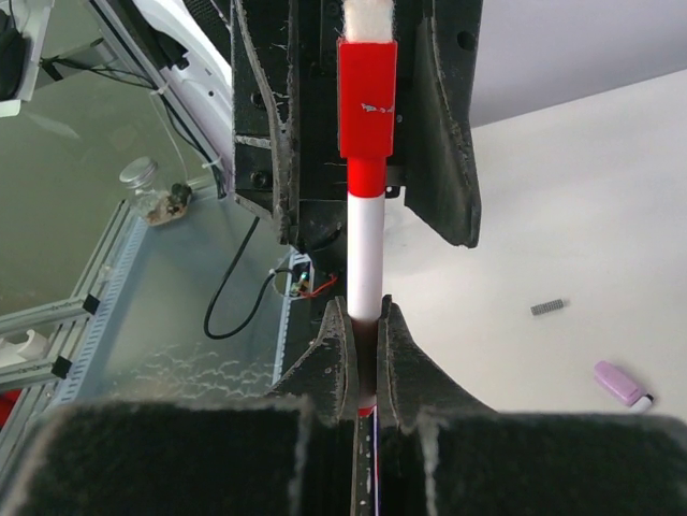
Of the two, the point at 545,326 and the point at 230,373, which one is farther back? The point at 230,373
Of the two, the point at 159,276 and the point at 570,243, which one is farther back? The point at 159,276
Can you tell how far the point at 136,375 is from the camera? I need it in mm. 695 millimeters
